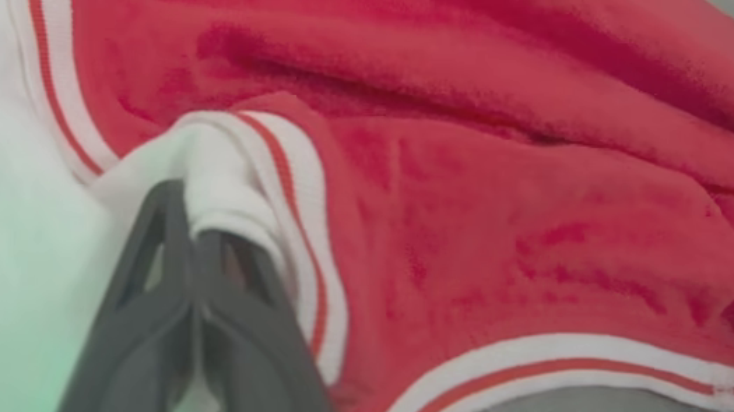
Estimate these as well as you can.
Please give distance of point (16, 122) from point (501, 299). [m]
roughly 0.138 metres
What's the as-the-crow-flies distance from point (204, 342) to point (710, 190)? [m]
roughly 0.239 metres
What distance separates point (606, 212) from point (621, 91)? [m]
roughly 0.051 metres
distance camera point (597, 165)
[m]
roughly 0.232 metres
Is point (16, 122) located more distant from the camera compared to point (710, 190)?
no
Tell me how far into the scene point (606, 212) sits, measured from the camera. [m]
roughly 0.233 metres
